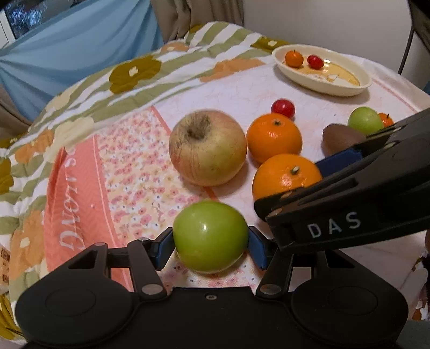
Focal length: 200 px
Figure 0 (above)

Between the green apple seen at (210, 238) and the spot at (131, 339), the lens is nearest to the spot at (131, 339).
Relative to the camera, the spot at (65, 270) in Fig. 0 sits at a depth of six centimetres.
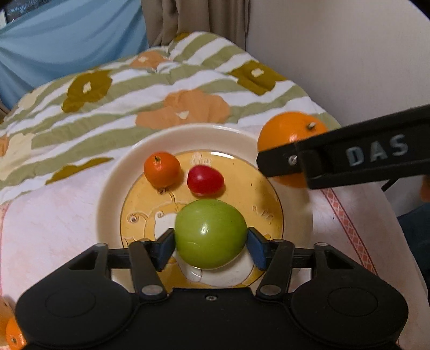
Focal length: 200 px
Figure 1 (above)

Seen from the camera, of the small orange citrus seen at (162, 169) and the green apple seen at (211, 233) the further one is the small orange citrus.
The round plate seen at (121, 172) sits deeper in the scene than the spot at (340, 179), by fourteen centimetres.
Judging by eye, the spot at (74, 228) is nineteen centimetres from the camera.
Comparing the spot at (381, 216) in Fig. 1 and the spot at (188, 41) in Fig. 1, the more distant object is the spot at (188, 41) in Fig. 1.
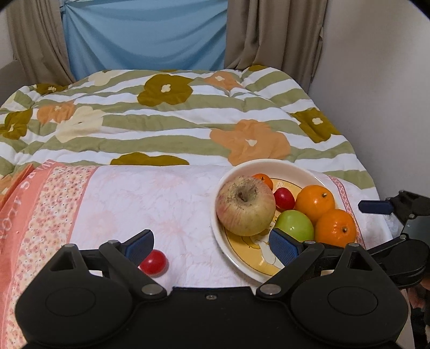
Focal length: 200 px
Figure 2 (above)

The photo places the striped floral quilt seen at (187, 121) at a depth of seventy-five centimetres.
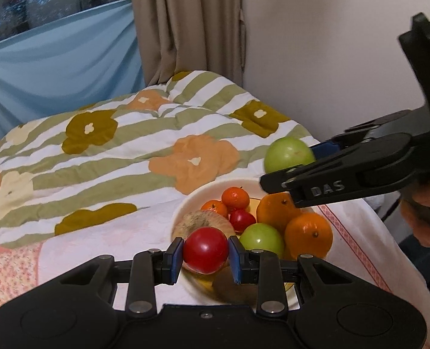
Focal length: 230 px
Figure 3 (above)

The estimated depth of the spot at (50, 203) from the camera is fifty-eight centimetres.
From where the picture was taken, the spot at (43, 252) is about twenty-six centimetres away.
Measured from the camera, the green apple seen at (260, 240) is twenty-four centimetres away.
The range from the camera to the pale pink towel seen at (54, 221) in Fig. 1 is nineteen centimetres.
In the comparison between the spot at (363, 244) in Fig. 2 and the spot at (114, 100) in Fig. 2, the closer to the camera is the spot at (363, 244) in Fig. 2.
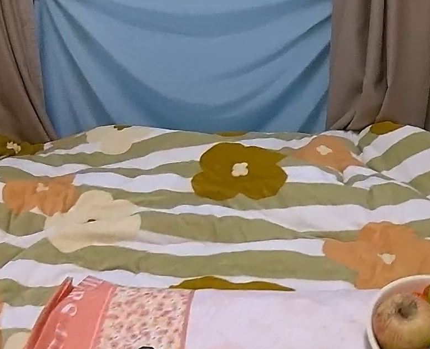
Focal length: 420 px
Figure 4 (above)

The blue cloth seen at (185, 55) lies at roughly one hundred sixty-one centimetres from the camera.
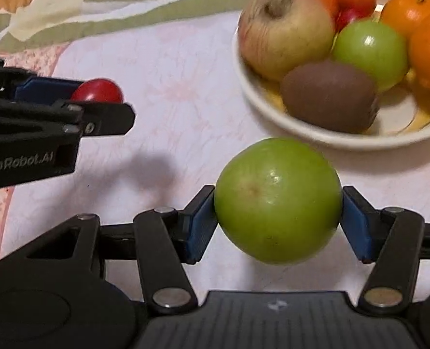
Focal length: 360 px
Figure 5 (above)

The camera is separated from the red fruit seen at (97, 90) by twenty centimetres.
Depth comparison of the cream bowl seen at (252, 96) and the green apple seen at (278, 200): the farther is the cream bowl.
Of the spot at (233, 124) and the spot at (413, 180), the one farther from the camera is the spot at (233, 124).
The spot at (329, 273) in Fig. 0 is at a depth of six centimetres.
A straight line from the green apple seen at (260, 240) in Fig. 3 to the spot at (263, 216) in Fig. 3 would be five centimetres long.
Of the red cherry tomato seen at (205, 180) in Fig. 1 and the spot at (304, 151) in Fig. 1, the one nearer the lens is the spot at (304, 151) in Fig. 1.
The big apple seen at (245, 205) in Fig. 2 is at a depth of twenty-two centimetres.
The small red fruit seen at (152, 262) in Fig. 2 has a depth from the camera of twenty-one centimetres.
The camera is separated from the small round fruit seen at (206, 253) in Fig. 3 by fourteen centimetres.
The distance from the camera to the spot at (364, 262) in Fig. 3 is twenty-six centimetres.
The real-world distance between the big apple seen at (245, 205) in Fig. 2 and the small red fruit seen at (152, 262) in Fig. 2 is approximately thirteen centimetres.
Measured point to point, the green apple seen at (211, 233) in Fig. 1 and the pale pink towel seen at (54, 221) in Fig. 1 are twenty-one centimetres apart.
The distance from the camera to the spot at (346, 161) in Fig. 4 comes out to one hundred twenty-nine centimetres.
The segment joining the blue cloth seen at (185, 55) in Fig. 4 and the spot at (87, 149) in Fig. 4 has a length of fifty-three centimetres.
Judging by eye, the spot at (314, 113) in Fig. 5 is twenty-two centimetres from the camera.
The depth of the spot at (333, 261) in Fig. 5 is twenty-one centimetres.
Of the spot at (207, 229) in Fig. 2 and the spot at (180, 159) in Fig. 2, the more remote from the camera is the spot at (180, 159) in Fig. 2.
